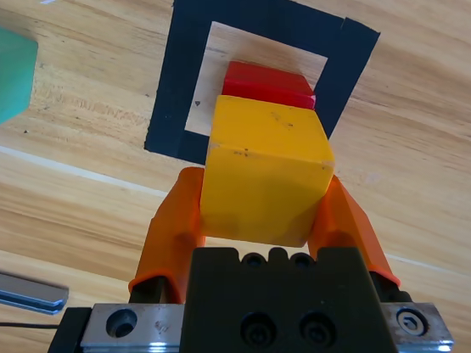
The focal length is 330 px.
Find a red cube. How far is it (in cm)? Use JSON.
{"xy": [267, 83], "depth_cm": 14.7}
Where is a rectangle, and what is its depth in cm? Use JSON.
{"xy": [192, 47], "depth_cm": 17.3}
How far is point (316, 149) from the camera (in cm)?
11.1
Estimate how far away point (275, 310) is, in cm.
6.7
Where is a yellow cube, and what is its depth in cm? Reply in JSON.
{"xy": [266, 169], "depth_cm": 10.7}
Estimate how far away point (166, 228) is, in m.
0.10
